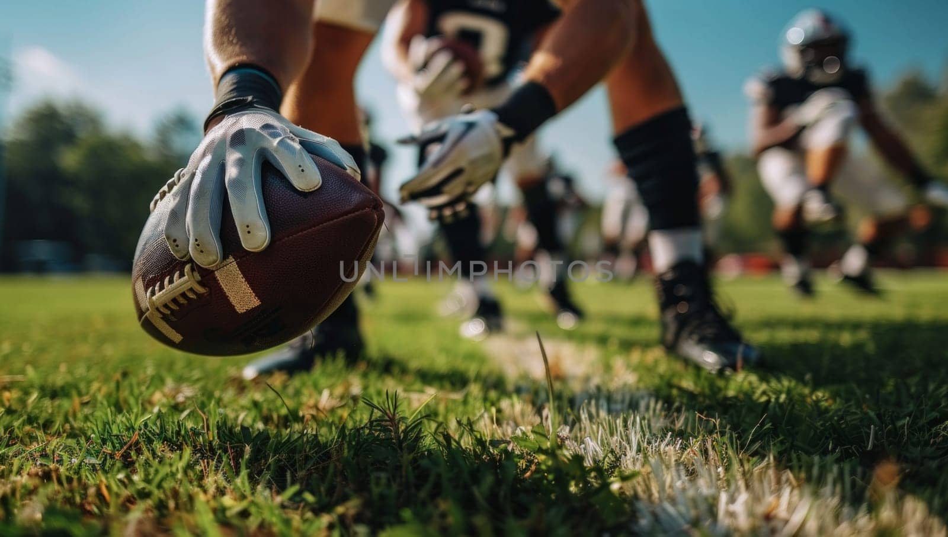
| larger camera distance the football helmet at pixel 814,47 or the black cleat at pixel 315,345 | football helmet |
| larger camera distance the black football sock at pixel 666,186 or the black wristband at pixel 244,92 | black football sock |
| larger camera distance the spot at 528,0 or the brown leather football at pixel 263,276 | spot at 528,0 |
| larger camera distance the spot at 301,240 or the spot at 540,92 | spot at 540,92 |
